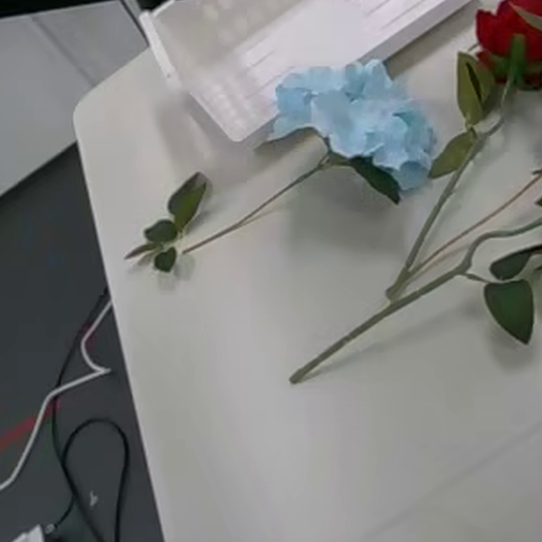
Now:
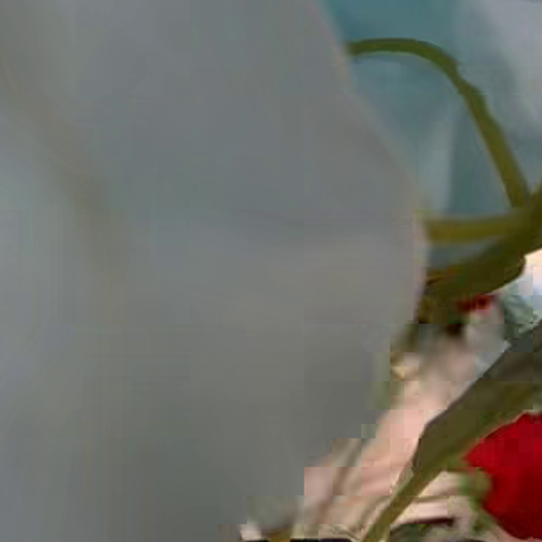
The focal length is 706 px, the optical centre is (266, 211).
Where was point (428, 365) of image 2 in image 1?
[516, 120]
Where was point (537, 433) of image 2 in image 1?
out of view
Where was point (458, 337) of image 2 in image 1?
out of view
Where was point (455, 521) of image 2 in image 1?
out of view
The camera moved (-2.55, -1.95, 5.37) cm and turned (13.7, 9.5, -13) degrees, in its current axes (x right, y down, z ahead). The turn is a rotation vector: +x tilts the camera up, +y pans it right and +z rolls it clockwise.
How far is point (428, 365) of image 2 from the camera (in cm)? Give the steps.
Match in image 1: (516, 120)
Lens distortion: small
Corrected for the turn = (516, 120) rotated by (-13.7, -9.5, 13) degrees = (387, 332)
Disparity in x = 387 − 428 = -41 px
Pixels from centre = 387 − 266 = 121 px
Depth = (focal length × move right − pixels from centre × move ahead) ÷ disparity = (706 × (-2.55) − 121 × 5.37) ÷ (-41) = (-1800.3 − 649.77) ÷ (-41) = -2450.07 ÷ (-41) = 59.8 cm
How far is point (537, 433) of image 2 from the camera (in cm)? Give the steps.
Match in image 1: out of view, so can't triangulate
Estimated depth ≈ 44.8 cm
